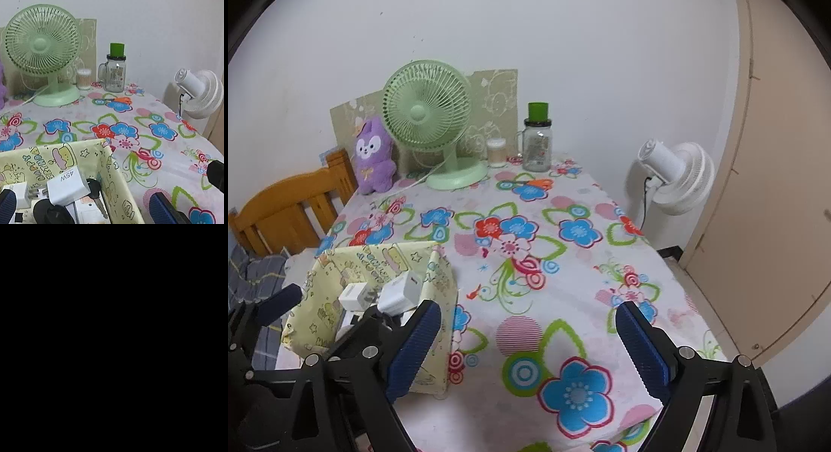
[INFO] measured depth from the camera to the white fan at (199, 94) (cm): 81.4
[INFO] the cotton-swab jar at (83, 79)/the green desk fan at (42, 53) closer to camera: green desk fan
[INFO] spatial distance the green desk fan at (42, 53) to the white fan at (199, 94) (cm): 76.2
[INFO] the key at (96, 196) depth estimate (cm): 22.9
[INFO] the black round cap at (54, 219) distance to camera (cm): 17.8
